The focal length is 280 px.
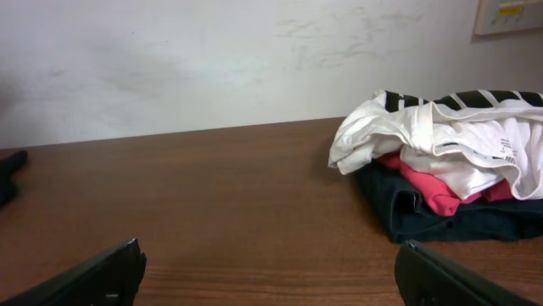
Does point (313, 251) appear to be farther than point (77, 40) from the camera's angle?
No

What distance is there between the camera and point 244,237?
13.53 inches

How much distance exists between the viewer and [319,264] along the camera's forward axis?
0.964 feet

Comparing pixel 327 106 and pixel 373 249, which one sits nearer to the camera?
pixel 373 249

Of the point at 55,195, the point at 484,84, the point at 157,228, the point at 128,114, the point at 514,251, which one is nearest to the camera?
the point at 514,251

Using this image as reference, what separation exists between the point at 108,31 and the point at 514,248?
739 millimetres

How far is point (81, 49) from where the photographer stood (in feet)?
1.94

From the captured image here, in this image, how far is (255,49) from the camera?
563mm

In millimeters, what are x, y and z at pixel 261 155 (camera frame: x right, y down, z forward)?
(-14, 7, 515)

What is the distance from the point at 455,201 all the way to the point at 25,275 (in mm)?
510

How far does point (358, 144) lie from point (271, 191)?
0.495 ft

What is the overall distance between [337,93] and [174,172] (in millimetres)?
372

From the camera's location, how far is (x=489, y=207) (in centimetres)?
28.3

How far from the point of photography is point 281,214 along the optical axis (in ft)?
1.22

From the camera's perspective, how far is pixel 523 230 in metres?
0.28

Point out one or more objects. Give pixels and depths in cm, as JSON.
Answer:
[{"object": "white wall", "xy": [213, 59], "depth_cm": 57.9}]

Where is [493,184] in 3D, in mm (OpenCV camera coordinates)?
(239, 34, 290)

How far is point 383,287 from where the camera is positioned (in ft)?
0.86
